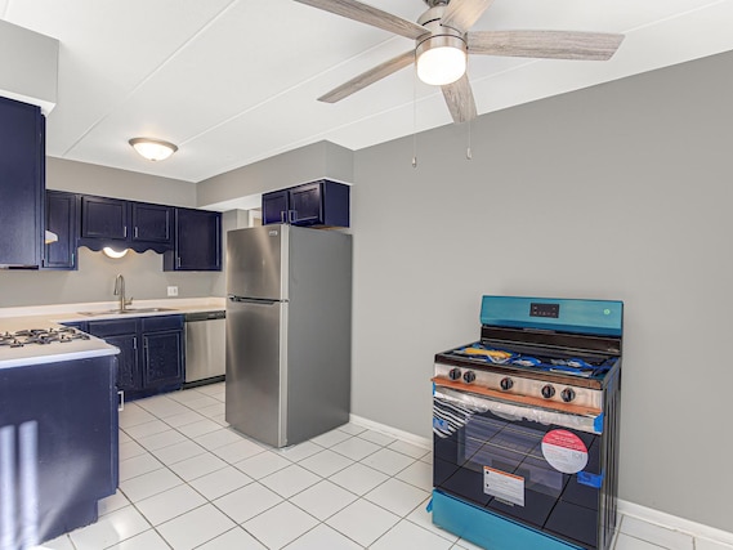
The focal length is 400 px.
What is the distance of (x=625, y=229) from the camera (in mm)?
2179

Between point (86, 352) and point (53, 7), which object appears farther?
point (86, 352)

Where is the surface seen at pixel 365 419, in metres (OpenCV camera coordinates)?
(-0.01, 1.24, 3.43)

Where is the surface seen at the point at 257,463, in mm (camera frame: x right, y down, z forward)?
(-759, 1305, 2790)

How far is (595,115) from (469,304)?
53.6 inches

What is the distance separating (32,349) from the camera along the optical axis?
2092 mm

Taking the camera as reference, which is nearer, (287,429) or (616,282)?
(616,282)

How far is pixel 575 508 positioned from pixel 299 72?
8.14ft

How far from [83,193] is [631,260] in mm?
4695

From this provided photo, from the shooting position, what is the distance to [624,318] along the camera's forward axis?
7.13 feet

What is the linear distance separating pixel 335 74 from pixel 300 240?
1.28 meters

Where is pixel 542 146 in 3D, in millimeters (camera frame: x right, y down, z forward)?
(1088, -793, 2458)

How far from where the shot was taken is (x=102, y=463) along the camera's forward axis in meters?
2.15

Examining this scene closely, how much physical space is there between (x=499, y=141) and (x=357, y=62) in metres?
1.10

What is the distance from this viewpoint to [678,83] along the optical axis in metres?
2.03

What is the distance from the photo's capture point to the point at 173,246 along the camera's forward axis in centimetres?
467

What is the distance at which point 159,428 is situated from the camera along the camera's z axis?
3.37m

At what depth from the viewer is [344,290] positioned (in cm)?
347

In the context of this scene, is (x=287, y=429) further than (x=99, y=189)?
No

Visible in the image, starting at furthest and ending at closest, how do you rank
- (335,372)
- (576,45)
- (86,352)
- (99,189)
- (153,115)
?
(99,189) > (335,372) > (153,115) > (86,352) > (576,45)

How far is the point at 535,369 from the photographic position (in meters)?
1.84

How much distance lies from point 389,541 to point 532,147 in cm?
237

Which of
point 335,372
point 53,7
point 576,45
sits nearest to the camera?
point 576,45
